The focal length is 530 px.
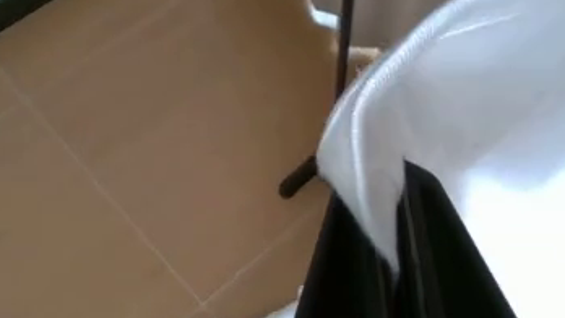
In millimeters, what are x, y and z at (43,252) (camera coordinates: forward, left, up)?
(1416, 608, -242)

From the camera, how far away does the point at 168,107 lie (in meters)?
1.610

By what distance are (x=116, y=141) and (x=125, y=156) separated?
2.30 inches

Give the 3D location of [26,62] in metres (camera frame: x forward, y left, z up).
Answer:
(1.718, 0.763, 0.287)

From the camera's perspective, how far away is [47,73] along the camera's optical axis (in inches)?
66.66

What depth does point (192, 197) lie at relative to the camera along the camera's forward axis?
1465 mm

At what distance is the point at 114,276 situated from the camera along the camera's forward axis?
1.371 metres

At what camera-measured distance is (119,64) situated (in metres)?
1.697

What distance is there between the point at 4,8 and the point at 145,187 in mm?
722

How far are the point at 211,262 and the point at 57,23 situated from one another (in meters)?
0.959

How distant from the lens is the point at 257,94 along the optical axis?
1.610 metres

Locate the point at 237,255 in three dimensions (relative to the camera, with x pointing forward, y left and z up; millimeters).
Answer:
(1375, 111, -251)

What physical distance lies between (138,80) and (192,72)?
0.522 ft

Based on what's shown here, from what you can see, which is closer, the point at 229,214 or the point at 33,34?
the point at 229,214

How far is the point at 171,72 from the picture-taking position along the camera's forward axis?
1672 mm

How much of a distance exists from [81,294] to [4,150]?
502 mm

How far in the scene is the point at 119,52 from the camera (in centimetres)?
171.9

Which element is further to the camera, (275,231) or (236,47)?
(236,47)

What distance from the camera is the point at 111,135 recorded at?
1.574 meters

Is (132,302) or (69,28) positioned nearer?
(132,302)

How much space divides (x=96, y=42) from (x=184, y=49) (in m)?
0.273
